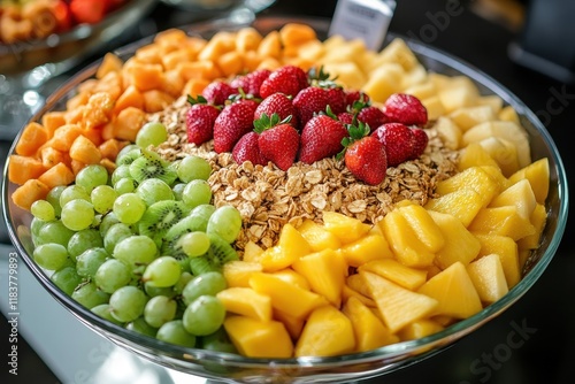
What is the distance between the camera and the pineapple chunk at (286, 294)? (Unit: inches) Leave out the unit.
21.0
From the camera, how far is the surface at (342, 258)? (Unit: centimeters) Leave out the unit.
55.7
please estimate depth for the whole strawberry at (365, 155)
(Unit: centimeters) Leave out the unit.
60.2
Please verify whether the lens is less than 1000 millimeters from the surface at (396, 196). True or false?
true
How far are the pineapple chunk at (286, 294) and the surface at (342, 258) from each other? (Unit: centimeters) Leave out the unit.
4.3
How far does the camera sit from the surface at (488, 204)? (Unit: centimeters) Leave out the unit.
61.0
